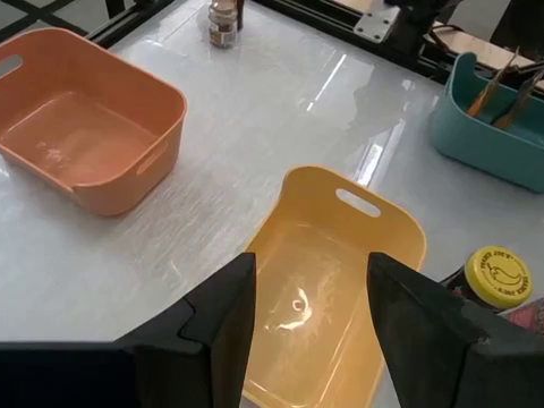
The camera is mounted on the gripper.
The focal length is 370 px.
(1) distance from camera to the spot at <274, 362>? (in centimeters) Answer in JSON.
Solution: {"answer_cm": 32.3}
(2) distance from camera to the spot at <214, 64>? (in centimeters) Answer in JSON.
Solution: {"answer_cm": 53.1}
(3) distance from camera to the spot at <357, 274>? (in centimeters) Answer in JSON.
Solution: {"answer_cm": 37.7}
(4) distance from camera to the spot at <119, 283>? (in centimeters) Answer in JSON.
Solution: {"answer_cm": 34.6}
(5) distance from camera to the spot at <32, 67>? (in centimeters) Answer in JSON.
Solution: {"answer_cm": 41.2}
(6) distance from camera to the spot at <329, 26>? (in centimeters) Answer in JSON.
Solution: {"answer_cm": 60.6}
